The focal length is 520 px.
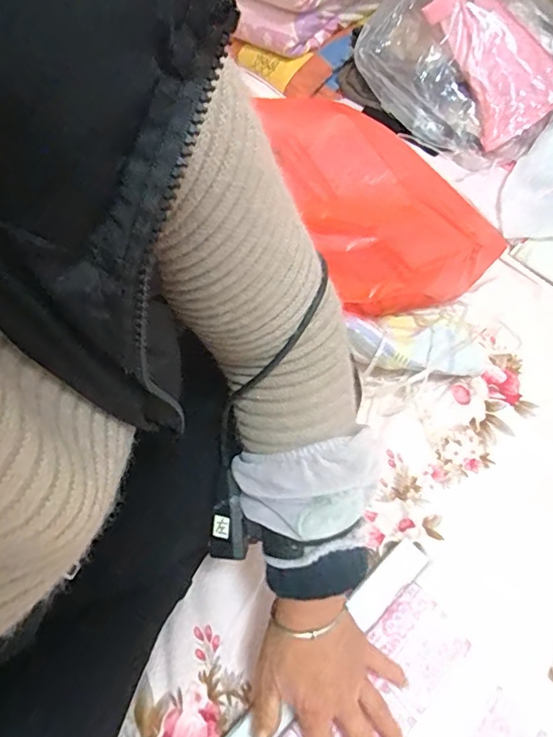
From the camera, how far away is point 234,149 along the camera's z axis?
0.22 metres

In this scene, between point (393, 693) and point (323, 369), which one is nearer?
point (323, 369)

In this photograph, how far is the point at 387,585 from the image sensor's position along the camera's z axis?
549mm

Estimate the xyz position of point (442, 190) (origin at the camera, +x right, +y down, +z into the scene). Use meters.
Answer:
(0.251, -0.277, 0.777)

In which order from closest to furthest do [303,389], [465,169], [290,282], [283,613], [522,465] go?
1. [290,282]
2. [303,389]
3. [283,613]
4. [522,465]
5. [465,169]

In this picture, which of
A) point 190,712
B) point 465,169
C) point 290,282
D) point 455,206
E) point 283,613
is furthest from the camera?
point 465,169

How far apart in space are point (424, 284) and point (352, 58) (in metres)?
0.65

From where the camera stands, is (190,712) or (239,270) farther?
(190,712)

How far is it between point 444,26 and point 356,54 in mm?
172

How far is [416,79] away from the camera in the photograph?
0.97 meters

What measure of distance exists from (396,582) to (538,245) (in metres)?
0.60

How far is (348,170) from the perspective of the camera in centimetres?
74.2

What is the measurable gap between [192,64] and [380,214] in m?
0.61

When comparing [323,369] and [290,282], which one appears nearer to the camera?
[290,282]

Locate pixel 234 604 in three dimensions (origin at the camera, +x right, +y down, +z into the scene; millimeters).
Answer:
(-43, 223, 540)

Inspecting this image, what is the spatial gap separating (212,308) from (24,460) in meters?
0.14

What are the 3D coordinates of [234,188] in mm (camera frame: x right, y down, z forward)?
(-19, -85, 232)

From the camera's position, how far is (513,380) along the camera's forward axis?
2.425 ft

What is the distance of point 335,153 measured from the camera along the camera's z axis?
748mm

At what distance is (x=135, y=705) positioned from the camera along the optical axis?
49.0cm

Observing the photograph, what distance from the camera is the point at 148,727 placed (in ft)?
1.58

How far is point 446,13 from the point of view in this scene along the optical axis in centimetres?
93.9

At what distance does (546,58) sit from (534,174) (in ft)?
0.78
